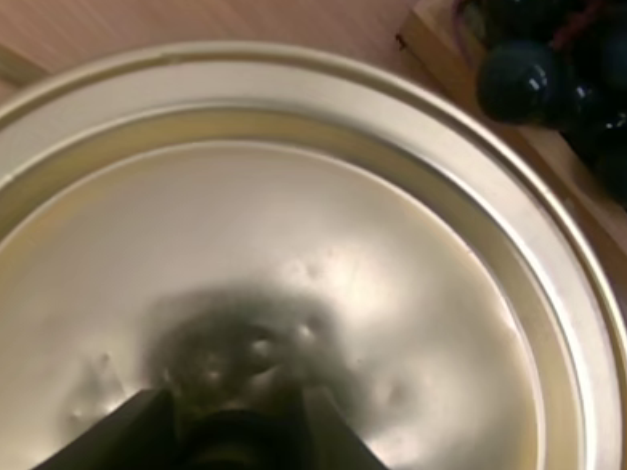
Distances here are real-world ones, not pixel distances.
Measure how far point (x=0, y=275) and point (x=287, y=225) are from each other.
approximately 61mm
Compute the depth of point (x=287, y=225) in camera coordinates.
approximately 132mm
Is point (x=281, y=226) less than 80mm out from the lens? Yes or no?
no
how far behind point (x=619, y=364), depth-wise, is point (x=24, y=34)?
approximately 72mm
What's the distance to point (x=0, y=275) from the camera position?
approximately 130mm
